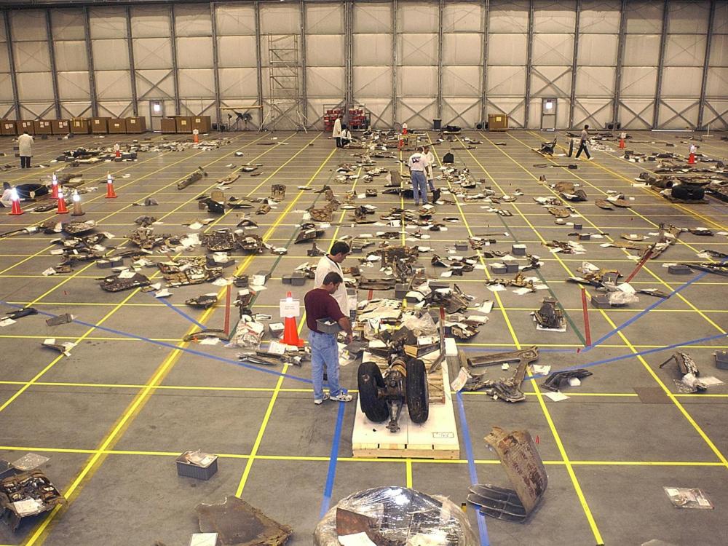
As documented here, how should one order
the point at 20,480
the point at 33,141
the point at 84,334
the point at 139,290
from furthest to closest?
the point at 33,141, the point at 139,290, the point at 84,334, the point at 20,480

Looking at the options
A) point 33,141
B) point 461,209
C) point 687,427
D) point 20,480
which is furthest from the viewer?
point 33,141

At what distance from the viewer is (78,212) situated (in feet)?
69.1

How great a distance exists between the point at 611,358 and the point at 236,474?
638 cm

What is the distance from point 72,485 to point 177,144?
3347 cm

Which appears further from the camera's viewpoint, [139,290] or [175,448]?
[139,290]

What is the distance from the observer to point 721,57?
4166 centimetres

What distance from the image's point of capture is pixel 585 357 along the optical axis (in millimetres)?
10648

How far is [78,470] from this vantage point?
7.84 m

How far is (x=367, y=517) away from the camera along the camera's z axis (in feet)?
19.8

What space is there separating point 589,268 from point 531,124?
31.4 m

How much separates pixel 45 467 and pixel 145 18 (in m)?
41.7

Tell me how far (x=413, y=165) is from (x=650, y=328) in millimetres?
11243

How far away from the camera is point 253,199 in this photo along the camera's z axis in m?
23.3

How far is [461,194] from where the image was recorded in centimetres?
2392

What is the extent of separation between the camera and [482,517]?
6949 millimetres

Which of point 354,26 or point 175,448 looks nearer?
point 175,448

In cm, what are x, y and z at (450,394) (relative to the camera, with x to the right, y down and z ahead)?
(127, 177, 941)

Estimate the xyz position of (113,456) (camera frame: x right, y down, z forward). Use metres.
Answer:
(-3.14, 2.30, 8.12)

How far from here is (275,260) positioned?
16.2 meters

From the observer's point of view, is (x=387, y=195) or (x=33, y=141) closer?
(x=387, y=195)

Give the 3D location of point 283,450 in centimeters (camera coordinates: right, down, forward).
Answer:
(-102, 225, 820)

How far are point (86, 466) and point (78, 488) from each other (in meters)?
0.44
